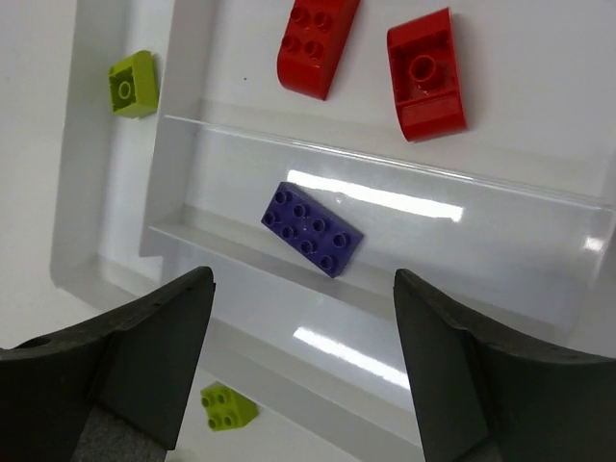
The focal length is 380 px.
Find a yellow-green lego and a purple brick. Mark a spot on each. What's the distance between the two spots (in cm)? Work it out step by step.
Yellow-green lego: at (133, 89), depth: about 29.3 cm
Purple brick: at (320, 235), depth: about 23.2 cm
Gap across the image: about 18.4 cm
Depth gap = 29.3 - 23.2 = 6.1 cm
Total distance = sqrt(gap across the image^2 + depth gap^2) = sqrt(18.4^2 + 6.1^2) = 19.4 cm
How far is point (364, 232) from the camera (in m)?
0.230
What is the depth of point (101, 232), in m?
0.350
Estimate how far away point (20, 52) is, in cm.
40.1
